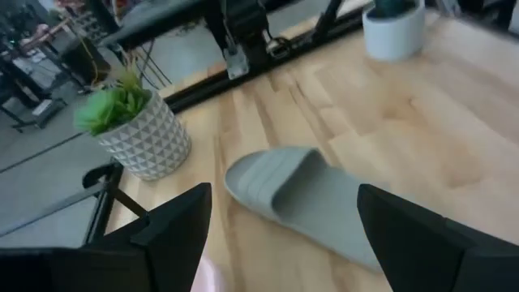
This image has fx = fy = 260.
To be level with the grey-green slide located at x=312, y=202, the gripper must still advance 7.0 inches.
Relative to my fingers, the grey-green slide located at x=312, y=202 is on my right.
